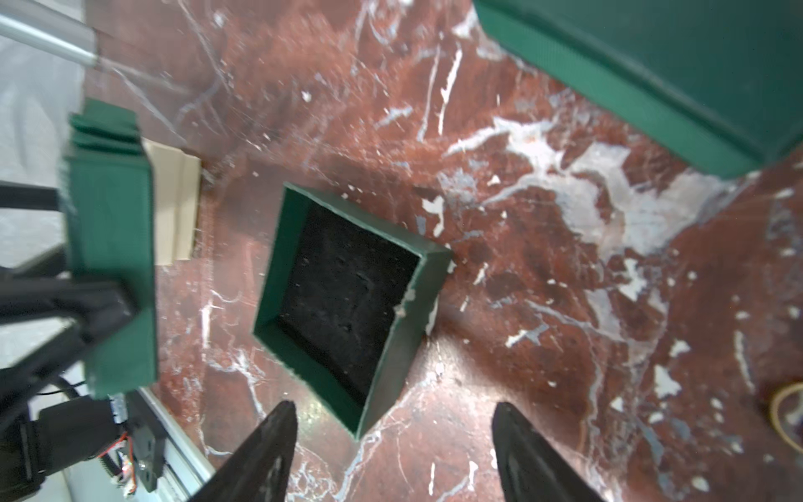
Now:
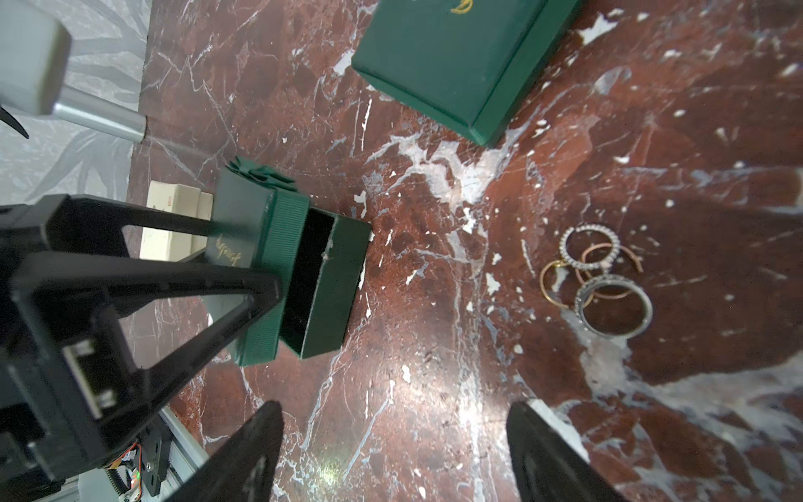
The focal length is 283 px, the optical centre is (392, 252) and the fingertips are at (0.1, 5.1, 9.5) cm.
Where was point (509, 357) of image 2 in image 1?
[680, 489]
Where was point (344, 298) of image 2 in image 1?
[409, 349]
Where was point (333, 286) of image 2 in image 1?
[402, 342]
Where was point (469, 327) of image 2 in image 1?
[613, 431]
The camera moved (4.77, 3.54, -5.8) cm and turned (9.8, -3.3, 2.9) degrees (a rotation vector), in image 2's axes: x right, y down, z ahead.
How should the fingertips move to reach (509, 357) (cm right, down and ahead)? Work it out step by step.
Same point in image 1: (680, 489)
Lens distortion: small
Without the rotation = (680, 489) rotated by (-9.8, 3.3, -2.9) degrees = (793, 589)
Disparity in x = 793 - 509 = 284 px
Pixels from centre = 793 - 392 = 401 px
Depth = (focal length · move right - pixels from centre · move ahead) / disparity = (283 · 4.77 - 401 · (-5.8)) / 284 = (1349.91 - (-2325.8)) / 284 = 3675.71 / 284 = 12.9 cm
Right of the camera ≈ 5.4 cm
Down from the camera ≈ 4.5 cm
Offset = (right, down, depth) - fingertips = (5.4, 4.5, 12.9) - (0.1, 5.1, 9.5) = (5.3, -0.6, 3.4) cm
Between the fingers? no
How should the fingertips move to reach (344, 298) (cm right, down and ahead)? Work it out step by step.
Same point in image 1: (409, 349)
Lens distortion: small
Without the rotation = (409, 349) rotated by (-9.8, 3.3, -2.9) degrees = (434, 406)
Disparity in y = 406 - 298 = 108 px
Pixels from centre = 406 - 252 = 154 px
Depth = (focal length · move down - pixels from centre · move ahead) / disparity = (283 · 3.54 - 154 · (-5.8)) / 108 = (1001.82 - (-893.2)) / 108 = 1895.02 / 108 = 17.5 cm
Right of the camera = (x - centre x) · depth / focal length = (344 - 392) · 17.5 / 283 = -3.0 cm
Down from the camera = (y - centre y) · depth / focal length = (298 - 252) · 17.5 / 283 = 2.8 cm
Offset = (right, down, depth) - fingertips = (-3.0, 2.8, 17.5) - (0.1, 5.1, 9.5) = (-3.1, -2.3, 8.0) cm
Between the fingers? no
